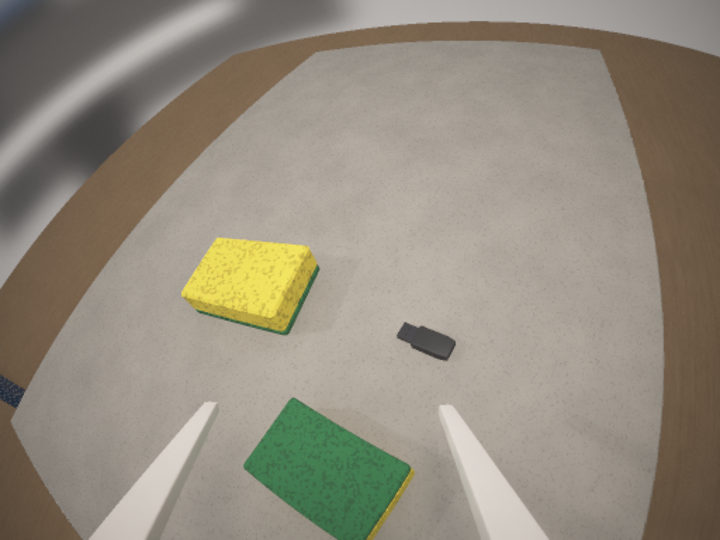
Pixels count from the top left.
Prompt: Who is nearer to the camera, the sponge seen at (328, 473) or the plug seen at (426, 341)?
Response: the sponge

Prompt: Who is nearer to the camera, the point at (588, 162) or the point at (300, 468)?
Response: the point at (300, 468)

Prompt: Who is nearer to the camera, the point at (595, 276) or the point at (598, 193)?
Response: the point at (595, 276)

Prompt: Who is nearer to the camera, the point at (528, 312) or the point at (145, 303)?
Response: the point at (528, 312)

Prompt: Estimate depth: the point at (411, 336).
Response: 24.3 centimetres

Prompt: Quick check: how far is the sponge seen at (328, 473) from the plug seen at (426, 341)?
Response: 10.5 centimetres

